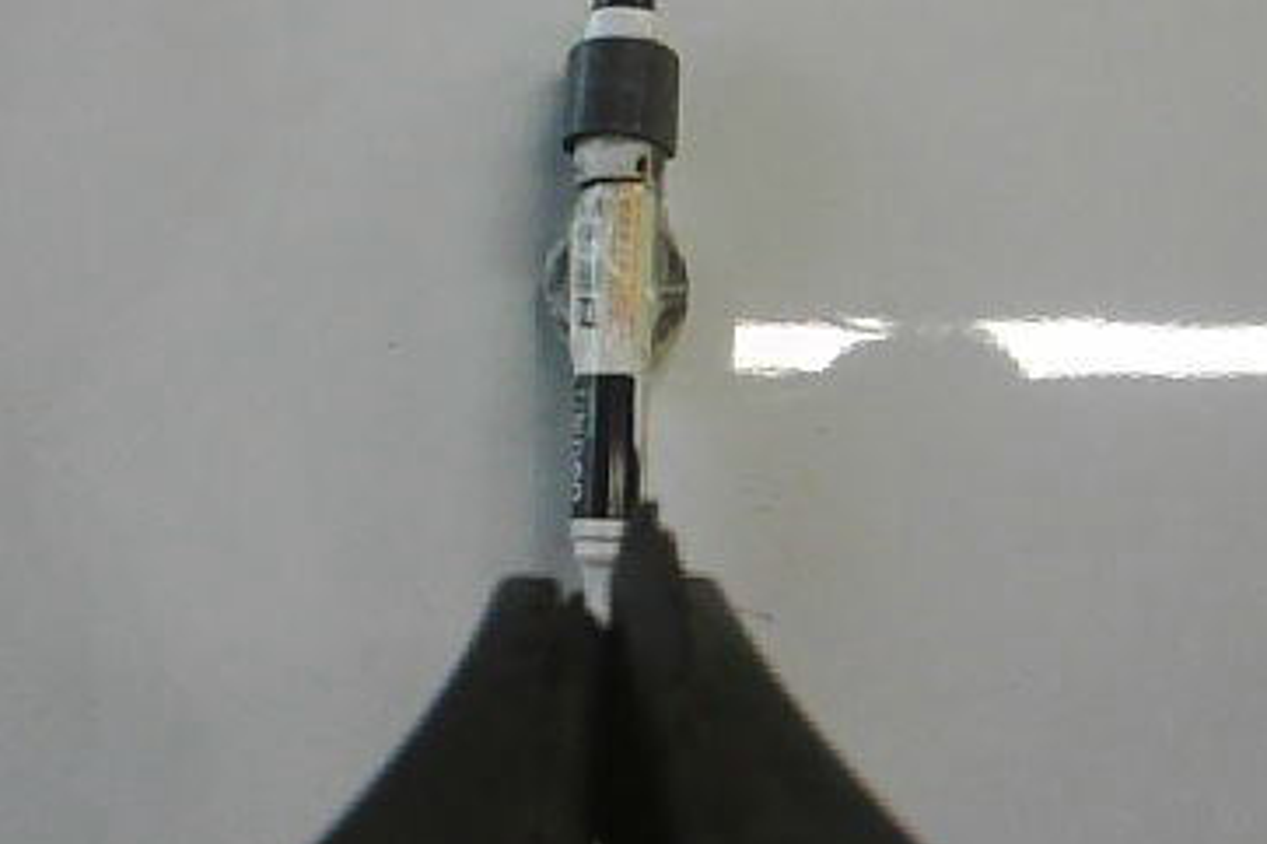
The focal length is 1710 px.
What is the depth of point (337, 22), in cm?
37.2
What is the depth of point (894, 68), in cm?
37.0
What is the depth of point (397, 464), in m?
0.360
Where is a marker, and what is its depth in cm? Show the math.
Position in the image: (617, 278)
Endpoints: (551, 302), (684, 302)
Size in pixels = 684 - 551 = 133 px
True size ~ 2.8 cm
Distance = focal length * true size / size in pixels = 1710 * 2.8 / 133 = 36.0 cm
